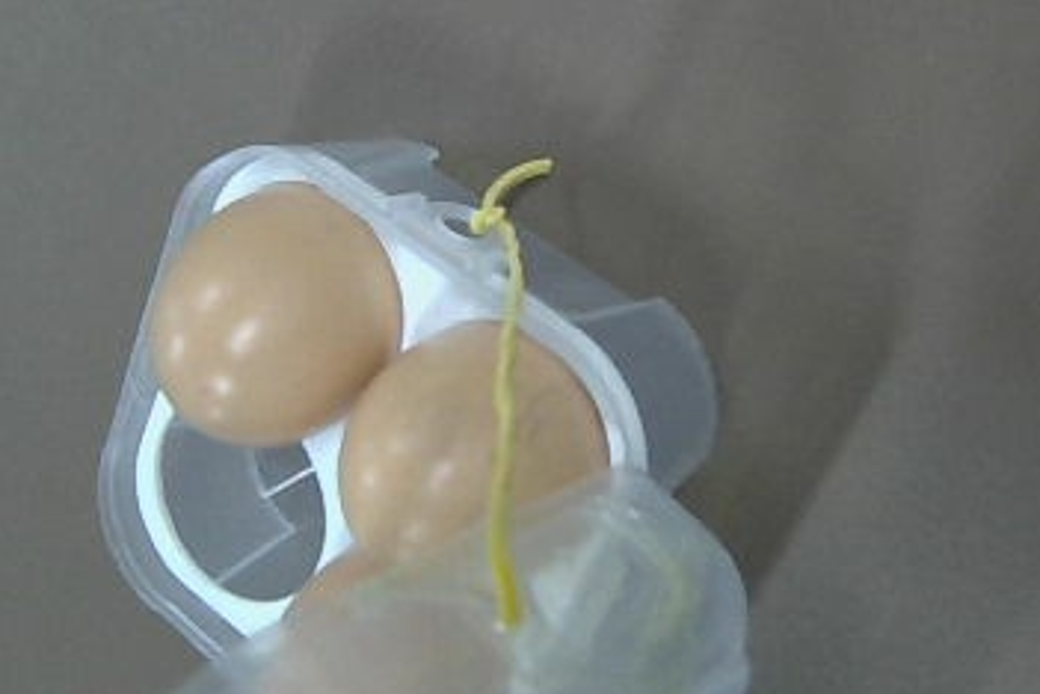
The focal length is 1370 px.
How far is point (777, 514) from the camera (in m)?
0.243
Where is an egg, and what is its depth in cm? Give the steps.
Location: (277, 301)
Edges: (182, 416), (359, 221)
Size in pixels = sqrt((359 - 182)^2 + (416 - 221)^2) = 263 px
Real size: about 4.4 cm
Distance = focal length * real size / size in pixels = 1370 * 4.4 / 263 = 22.9 cm
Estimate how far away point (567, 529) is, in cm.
17.3
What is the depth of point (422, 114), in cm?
26.6
